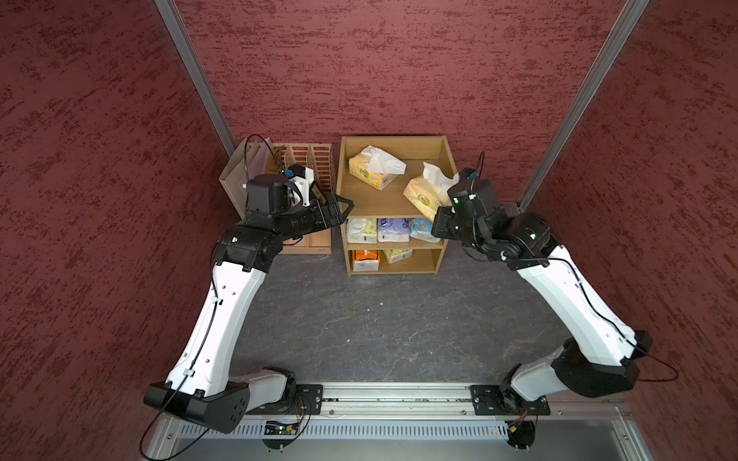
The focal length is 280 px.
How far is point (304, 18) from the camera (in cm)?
74.1
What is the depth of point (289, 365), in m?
0.822
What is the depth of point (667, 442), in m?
0.650
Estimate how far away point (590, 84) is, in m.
0.850
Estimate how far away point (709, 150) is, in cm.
56.9
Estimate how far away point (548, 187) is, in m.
1.109
